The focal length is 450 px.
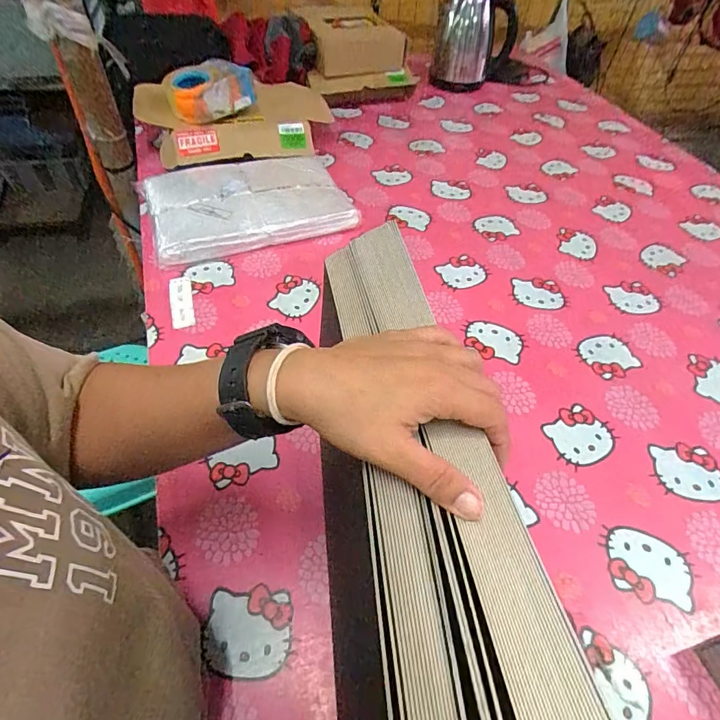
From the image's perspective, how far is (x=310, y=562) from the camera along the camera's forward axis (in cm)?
44.5

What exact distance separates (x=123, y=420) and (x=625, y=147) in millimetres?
1243

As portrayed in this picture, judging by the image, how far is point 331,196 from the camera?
794 mm

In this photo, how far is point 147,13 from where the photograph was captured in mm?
1100

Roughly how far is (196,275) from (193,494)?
0.364m

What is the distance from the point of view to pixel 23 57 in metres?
1.269

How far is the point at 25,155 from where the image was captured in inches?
66.09

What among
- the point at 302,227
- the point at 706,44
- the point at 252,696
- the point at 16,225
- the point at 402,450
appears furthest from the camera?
the point at 16,225

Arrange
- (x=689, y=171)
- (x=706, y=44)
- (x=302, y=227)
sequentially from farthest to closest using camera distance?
(x=706, y=44) → (x=689, y=171) → (x=302, y=227)

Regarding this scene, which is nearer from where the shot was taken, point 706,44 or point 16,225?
point 706,44

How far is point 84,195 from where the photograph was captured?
1730mm

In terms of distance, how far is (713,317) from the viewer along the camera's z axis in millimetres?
705

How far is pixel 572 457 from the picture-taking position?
20.93 inches

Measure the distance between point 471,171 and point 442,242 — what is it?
23.3 centimetres

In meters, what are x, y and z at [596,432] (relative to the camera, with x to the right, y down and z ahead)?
(0.293, 0.089, 0.554)

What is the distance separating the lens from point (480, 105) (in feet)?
3.899

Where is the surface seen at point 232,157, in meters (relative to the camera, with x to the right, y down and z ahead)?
(-0.240, -0.382, 0.845)

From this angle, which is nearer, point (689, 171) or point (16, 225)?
point (689, 171)

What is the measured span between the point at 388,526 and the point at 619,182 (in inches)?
40.07

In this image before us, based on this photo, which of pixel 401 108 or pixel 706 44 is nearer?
pixel 401 108

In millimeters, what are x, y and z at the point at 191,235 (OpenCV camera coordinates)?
(-267, -197, 710)

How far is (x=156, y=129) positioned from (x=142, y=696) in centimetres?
98.7

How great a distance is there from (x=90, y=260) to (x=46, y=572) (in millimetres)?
1957
